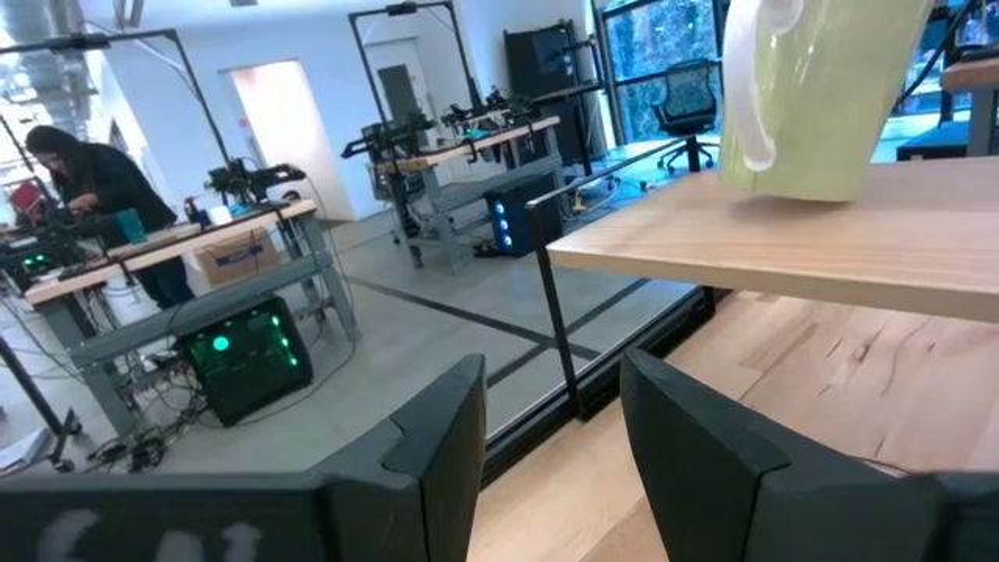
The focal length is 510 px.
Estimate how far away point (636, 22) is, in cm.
475.6
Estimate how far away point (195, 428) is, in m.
2.43
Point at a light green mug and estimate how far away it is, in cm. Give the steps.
Location: (817, 56)
Opposite edges: (724, 98), (894, 100)
Size in the image = sqrt((894 - 724)^2 + (100 - 98)^2) = 170 px
Real size ≈ 8.7 cm
Distance = focal length * real size / size in the image = 510 * 8.7 / 170 = 26.1 cm
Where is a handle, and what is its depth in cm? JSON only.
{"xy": [740, 91], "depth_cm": 27.4}
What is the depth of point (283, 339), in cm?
249.3
